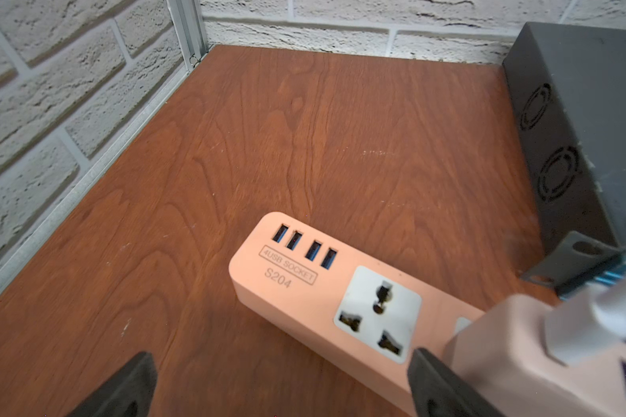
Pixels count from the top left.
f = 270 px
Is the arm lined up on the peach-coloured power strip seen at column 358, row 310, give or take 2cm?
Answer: no
